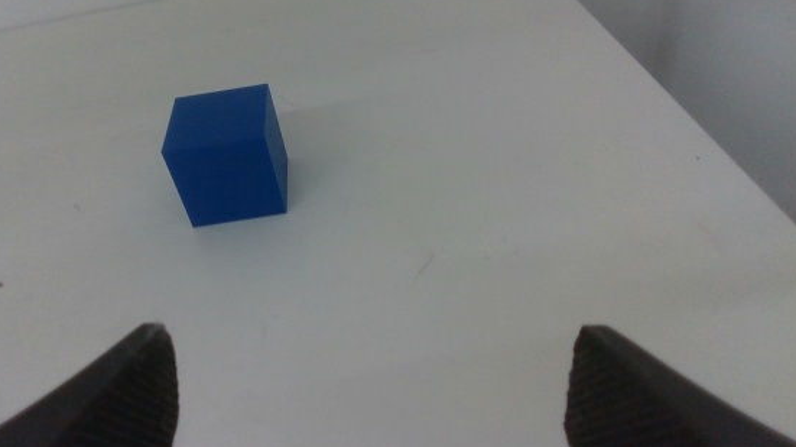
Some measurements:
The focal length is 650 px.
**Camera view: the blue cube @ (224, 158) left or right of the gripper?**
left

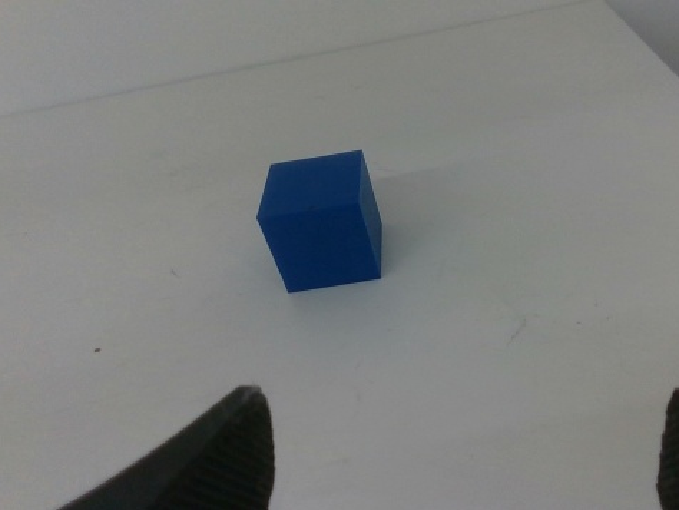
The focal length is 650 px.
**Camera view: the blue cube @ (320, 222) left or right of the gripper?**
left

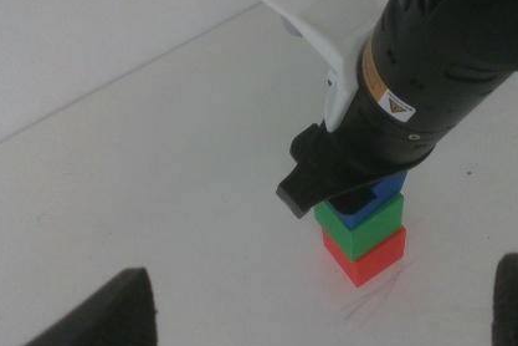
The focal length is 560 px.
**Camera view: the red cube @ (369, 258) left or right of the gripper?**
right

